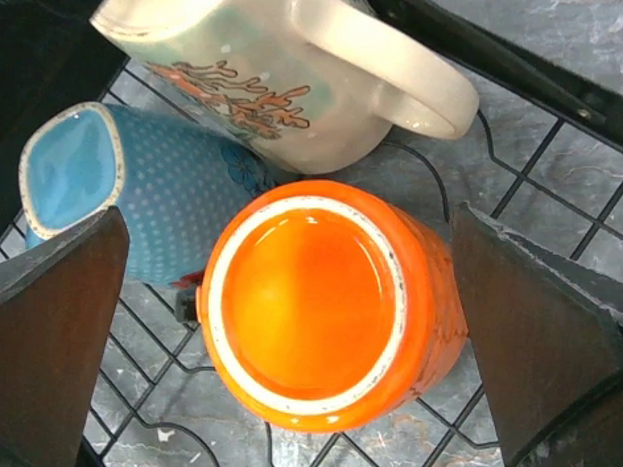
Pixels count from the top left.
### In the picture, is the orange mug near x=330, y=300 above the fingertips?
no

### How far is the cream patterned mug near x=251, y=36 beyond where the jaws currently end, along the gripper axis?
0.060 meters

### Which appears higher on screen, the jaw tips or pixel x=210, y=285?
the jaw tips

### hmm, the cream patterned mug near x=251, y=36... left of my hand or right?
left

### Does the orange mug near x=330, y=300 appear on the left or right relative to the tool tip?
right

